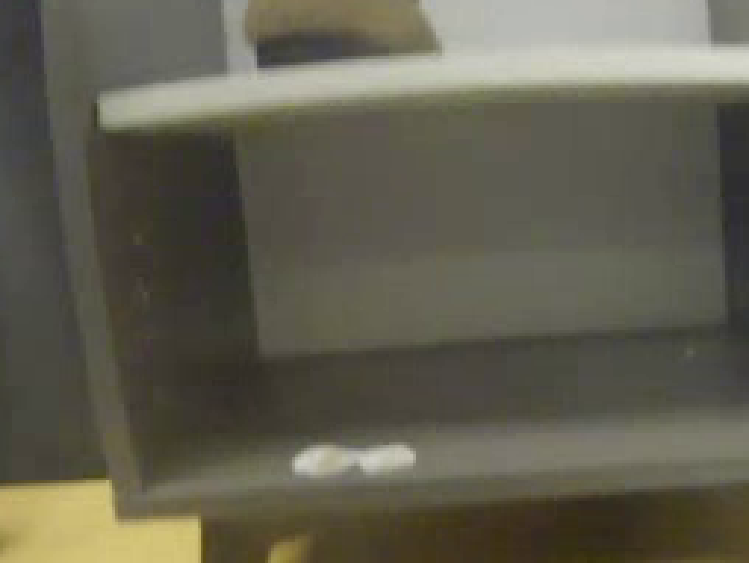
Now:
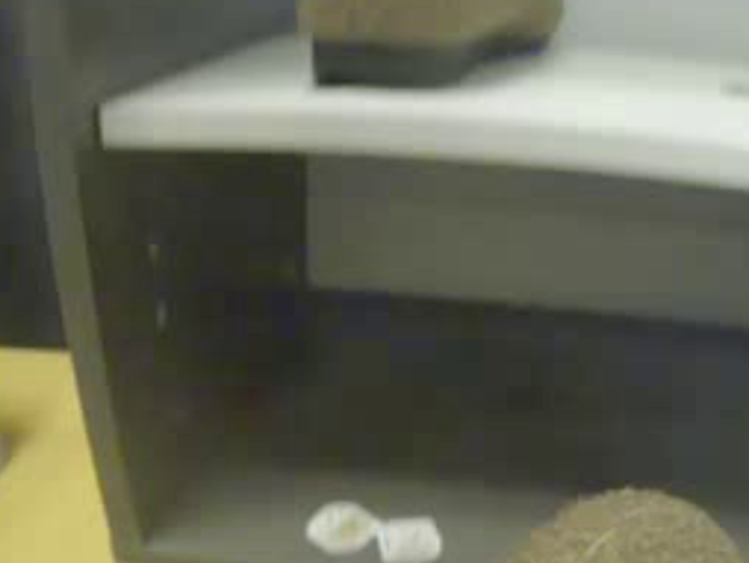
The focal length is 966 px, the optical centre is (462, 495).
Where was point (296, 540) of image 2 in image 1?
[284, 474]
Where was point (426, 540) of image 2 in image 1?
[401, 456]
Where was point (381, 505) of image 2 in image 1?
[356, 442]
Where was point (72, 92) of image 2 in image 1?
[75, 98]
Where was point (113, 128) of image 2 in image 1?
[109, 112]
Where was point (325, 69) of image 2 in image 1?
[268, 57]
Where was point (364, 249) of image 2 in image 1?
[303, 310]
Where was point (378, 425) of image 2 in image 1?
[343, 413]
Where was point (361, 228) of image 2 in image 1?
[297, 291]
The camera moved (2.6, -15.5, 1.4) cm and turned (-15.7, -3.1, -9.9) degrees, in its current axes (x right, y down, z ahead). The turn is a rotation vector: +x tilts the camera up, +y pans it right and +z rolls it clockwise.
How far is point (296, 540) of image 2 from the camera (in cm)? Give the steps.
Same point in image 1: (284, 474)
Lens distortion: too large to triangulate
Depth ≈ 39.0 cm
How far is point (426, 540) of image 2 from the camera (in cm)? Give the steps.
Same point in image 1: (401, 456)
Lens distortion: small
Corrected for the turn = (401, 456) rotated by (15.7, 3.1, 9.9) degrees = (483, 177)
Shift in y = 177 − 540 = -363 px
Pixels from centre = 177 − 495 = -318 px
Depth = (focal length × move down − pixels from centre × move ahead) ÷ shift = (966 × (-15.5) − (-318) × 1.4) ÷ (-363) = (-14973 − (-445.2)) ÷ (-363) = -14527.8 ÷ (-363) = 40.0 cm
